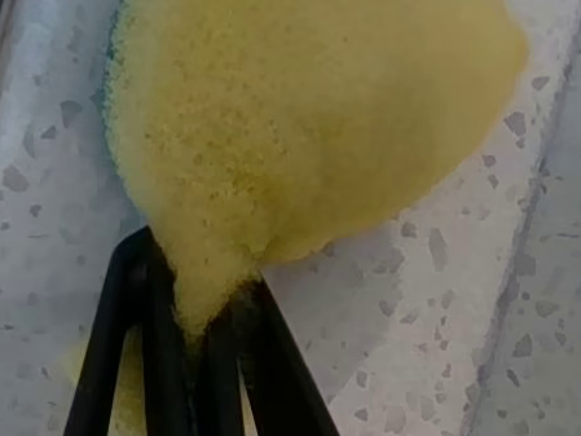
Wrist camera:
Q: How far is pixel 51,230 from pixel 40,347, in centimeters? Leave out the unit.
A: 2
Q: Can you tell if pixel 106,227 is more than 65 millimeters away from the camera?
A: Yes.
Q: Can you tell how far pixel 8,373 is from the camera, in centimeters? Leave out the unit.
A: 12
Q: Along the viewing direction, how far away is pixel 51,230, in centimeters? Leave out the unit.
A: 12
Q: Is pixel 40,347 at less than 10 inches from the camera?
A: Yes.
